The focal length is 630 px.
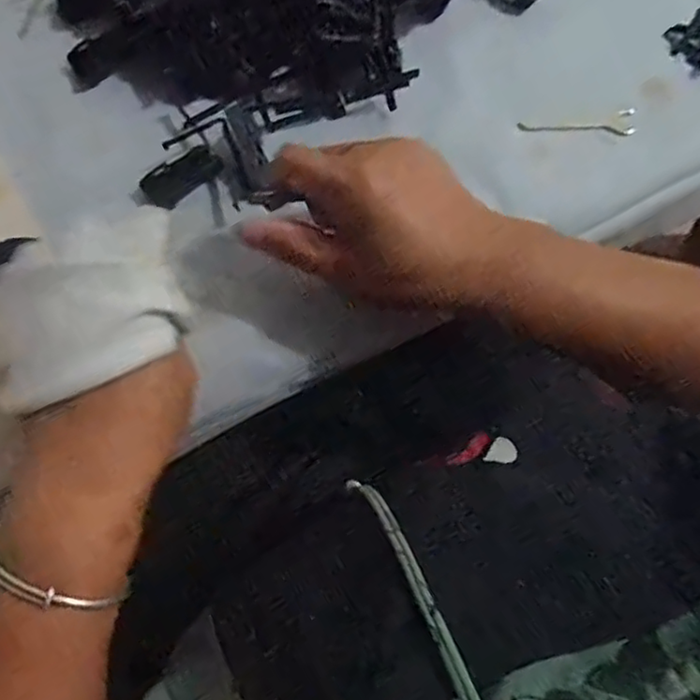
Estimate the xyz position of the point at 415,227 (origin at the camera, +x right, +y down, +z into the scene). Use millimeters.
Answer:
(28, -55, 287)

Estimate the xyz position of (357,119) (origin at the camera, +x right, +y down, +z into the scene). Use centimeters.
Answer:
(0.3, -13.7, 38.3)

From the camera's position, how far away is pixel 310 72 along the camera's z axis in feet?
1.248

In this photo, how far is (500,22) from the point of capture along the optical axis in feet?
1.339

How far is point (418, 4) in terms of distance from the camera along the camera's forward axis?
392 millimetres

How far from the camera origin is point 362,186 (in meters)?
0.284

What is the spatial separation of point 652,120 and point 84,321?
35.2cm

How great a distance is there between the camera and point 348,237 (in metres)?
0.295

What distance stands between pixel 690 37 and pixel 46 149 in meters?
0.395

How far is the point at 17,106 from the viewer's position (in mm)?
372

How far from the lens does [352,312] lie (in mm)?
344

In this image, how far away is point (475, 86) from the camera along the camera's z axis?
1.319ft

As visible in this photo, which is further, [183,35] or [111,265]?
[183,35]

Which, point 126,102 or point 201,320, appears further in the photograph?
point 126,102

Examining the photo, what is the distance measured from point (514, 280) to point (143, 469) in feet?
0.601

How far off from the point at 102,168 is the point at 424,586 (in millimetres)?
298

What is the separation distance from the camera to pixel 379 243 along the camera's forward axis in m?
0.292

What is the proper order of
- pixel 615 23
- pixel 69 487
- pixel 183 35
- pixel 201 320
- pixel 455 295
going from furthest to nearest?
pixel 615 23, pixel 183 35, pixel 201 320, pixel 455 295, pixel 69 487

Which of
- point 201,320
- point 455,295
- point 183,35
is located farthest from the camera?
point 183,35

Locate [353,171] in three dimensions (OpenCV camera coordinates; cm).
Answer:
(0.1, -7.9, 28.3)

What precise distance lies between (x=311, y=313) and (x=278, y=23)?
0.585 ft

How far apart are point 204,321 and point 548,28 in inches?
11.15

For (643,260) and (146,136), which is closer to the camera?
(643,260)
